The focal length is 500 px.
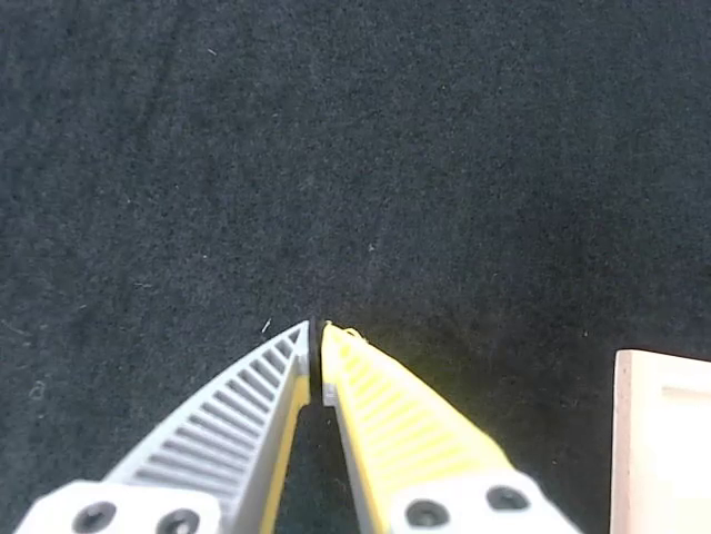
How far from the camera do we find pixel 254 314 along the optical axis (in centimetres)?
15.5

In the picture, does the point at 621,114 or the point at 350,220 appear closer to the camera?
the point at 350,220

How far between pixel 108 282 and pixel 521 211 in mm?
136

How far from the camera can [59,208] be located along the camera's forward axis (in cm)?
15.5

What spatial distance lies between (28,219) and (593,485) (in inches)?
7.51

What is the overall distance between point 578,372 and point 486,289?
0.039 meters

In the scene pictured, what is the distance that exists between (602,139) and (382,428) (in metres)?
0.145

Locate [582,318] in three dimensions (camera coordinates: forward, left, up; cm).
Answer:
(16.8, -7.9, -1.9)

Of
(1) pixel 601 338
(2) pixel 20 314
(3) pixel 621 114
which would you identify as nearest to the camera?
(2) pixel 20 314

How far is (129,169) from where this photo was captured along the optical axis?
161mm

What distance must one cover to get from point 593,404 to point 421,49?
0.135m

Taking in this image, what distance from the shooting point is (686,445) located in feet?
0.517

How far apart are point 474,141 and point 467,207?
2.5 cm

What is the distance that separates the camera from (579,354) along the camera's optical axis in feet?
0.542

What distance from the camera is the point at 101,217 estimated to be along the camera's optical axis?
6.15 inches

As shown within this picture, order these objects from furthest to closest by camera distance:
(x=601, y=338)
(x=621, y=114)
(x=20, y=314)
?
1. (x=621, y=114)
2. (x=601, y=338)
3. (x=20, y=314)

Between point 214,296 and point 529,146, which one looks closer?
point 214,296

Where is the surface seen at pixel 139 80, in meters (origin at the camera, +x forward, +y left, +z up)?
(0.168, 0.067, 0.059)

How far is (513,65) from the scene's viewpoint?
18.7 cm

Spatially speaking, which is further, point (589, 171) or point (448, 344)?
point (589, 171)

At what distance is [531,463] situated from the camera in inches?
6.12

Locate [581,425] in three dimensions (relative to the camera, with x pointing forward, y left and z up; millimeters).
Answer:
(160, -75, -52)

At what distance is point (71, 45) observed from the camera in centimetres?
16.7
